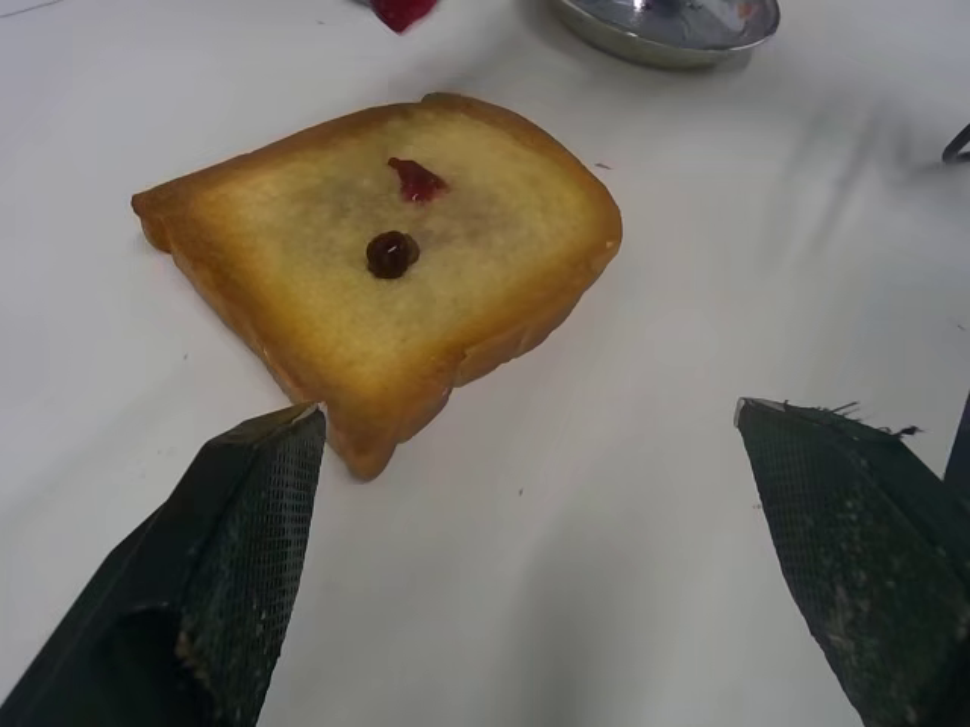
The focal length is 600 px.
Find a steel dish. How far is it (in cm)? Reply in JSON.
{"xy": [667, 23], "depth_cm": 33.3}
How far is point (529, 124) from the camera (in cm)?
23.4
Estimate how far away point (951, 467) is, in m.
0.20
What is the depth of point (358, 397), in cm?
15.6
